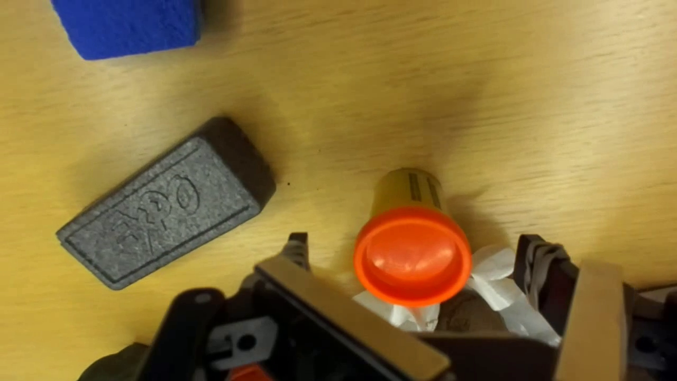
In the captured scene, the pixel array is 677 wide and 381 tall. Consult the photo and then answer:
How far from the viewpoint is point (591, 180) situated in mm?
199

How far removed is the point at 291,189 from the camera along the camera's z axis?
22.7 centimetres

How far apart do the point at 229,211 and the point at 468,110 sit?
13.1 cm

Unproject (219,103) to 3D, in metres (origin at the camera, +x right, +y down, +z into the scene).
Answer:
(-0.064, -0.047, 0.205)

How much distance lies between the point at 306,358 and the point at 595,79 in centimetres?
17.3

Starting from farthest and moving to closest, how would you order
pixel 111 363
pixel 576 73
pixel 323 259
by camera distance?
pixel 111 363 → pixel 323 259 → pixel 576 73

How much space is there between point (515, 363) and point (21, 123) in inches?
10.91

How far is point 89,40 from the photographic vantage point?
0.176 meters

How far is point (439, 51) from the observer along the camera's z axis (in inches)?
6.99

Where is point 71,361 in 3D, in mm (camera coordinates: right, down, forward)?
(-243, 152, 352)

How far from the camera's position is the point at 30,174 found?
246mm

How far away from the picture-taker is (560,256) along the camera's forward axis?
137 millimetres

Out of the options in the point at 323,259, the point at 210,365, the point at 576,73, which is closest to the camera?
the point at 210,365

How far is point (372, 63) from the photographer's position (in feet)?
0.605

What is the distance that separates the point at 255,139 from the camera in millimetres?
213

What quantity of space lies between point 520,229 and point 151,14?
0.214 meters

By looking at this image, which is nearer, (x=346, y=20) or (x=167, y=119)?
(x=346, y=20)

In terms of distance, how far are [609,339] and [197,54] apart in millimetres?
197

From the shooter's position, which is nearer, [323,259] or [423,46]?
[423,46]

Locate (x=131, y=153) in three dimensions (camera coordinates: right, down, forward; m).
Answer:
(-0.123, -0.023, 0.229)

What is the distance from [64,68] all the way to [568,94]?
0.254 meters

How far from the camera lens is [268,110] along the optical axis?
0.204m

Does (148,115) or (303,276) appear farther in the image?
(148,115)
